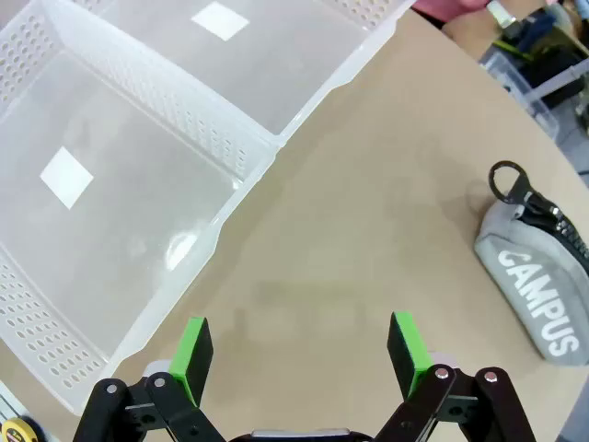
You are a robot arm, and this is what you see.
| front-most of the point at (475,71), the point at (336,168) | The point at (336,168). |
| est. distance the point at (433,152) to the point at (111,256) | 0.303 meters. |
| estimated 3D distance, the point at (378,398) to the point at (475,71) | 0.369 meters. |
| front-most of the point at (378,398), the point at (433,152) | The point at (378,398). |
| direct distance the point at (564,354)–the point at (567,293) | 0.090 meters. |
| the point at (567,293) observed depth | 0.232 meters. |
